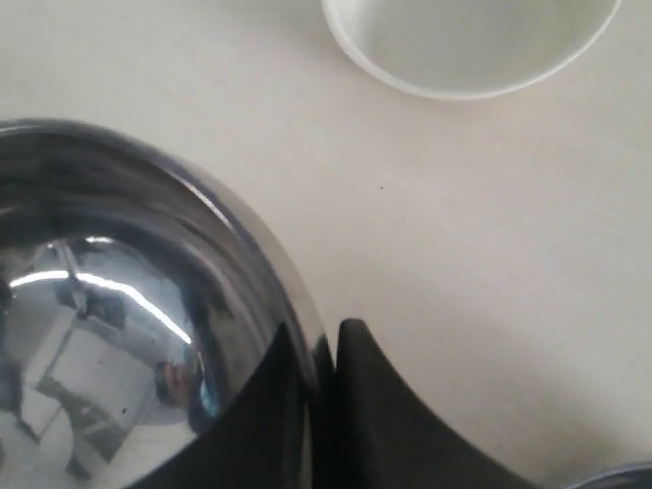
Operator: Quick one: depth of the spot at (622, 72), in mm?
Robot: approximately 241 mm
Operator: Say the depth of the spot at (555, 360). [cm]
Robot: approximately 22 cm
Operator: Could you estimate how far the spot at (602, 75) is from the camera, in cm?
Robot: approximately 24 cm
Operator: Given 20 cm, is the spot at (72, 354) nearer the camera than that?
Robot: yes
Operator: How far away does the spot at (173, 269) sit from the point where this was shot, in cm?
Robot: approximately 15 cm
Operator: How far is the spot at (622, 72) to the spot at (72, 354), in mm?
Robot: approximately 259 mm
